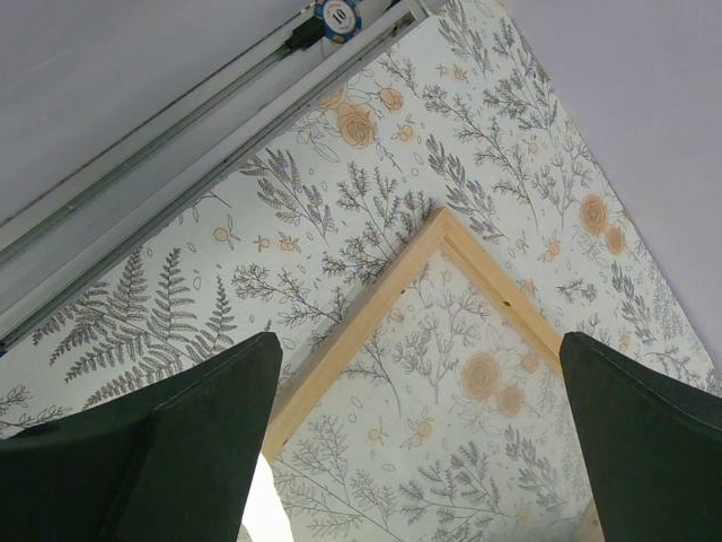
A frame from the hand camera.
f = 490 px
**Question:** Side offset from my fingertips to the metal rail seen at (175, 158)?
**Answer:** Left: 169 millimetres

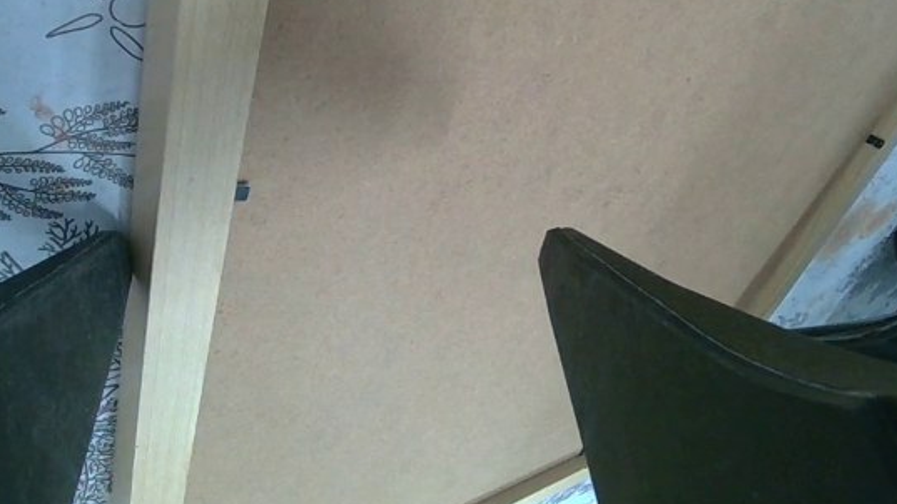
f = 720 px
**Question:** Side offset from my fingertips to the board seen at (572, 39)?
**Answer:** Right: 58 millimetres

